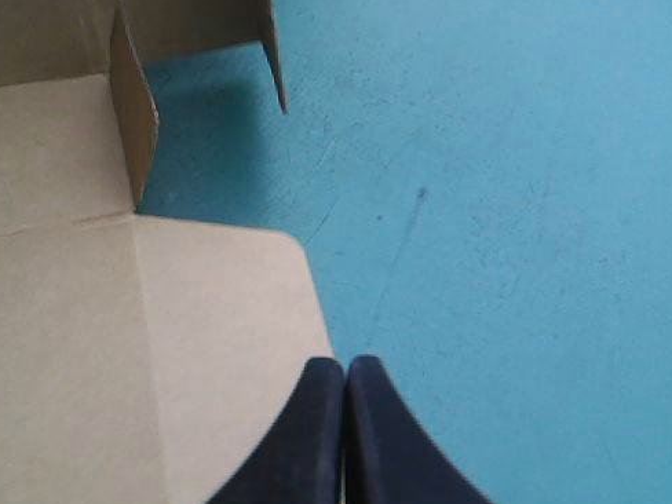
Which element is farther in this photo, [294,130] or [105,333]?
[294,130]

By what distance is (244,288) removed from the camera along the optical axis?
40.7 cm

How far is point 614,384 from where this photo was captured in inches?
16.89

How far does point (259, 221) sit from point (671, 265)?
286mm

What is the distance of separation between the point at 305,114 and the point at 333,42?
7.4 cm

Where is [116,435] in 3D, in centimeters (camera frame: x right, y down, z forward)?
(-11.2, 9.4, 35.2)

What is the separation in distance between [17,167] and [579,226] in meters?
0.37

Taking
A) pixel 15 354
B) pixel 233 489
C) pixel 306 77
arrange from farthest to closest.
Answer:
pixel 306 77 > pixel 15 354 > pixel 233 489

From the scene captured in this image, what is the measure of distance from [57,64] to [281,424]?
0.41 meters

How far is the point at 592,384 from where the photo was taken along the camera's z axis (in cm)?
42.6

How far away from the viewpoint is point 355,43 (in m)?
0.51

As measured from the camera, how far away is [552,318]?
0.44m

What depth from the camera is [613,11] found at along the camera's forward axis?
1.902 ft

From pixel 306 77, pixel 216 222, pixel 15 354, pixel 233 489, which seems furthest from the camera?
pixel 306 77

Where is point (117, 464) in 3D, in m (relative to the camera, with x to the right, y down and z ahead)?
(-0.109, 0.106, 0.346)

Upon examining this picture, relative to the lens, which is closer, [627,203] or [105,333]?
[105,333]

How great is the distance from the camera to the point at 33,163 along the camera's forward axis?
1.370ft

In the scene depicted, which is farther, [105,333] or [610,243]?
[610,243]

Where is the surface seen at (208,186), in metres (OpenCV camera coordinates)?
(-0.082, -0.042, 0.435)

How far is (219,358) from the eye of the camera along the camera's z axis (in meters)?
0.38

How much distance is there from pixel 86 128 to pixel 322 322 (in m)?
0.20

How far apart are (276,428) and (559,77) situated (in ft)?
1.66

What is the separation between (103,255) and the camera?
0.40 meters
